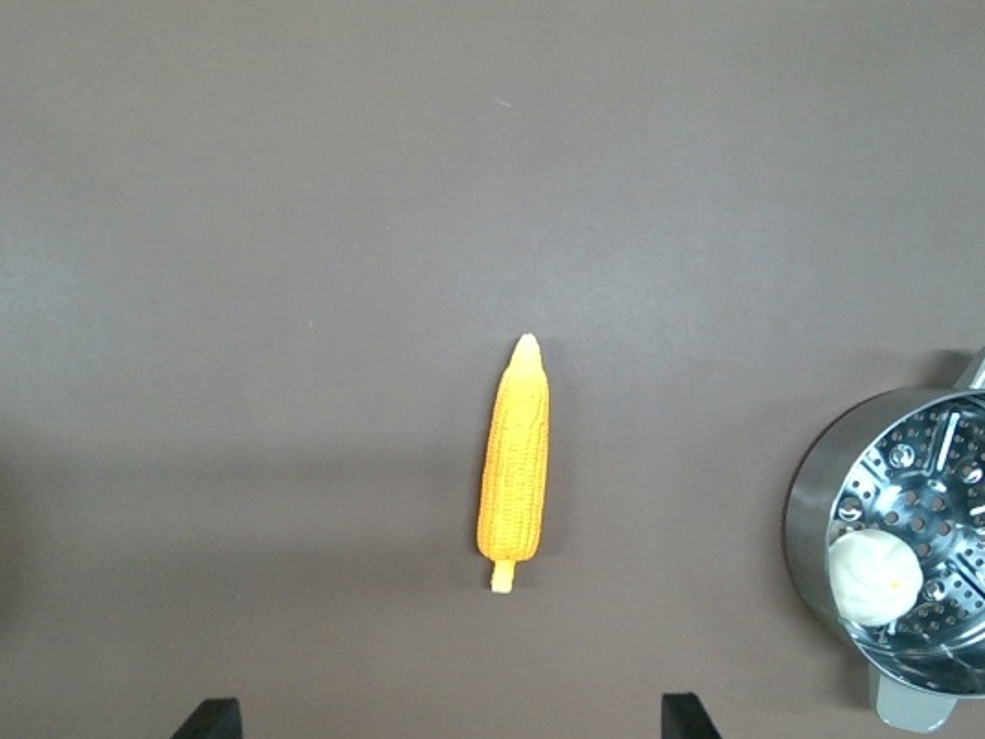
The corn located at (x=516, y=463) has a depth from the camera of 55cm.
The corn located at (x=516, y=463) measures 5cm across.
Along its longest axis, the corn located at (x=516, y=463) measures 21cm.
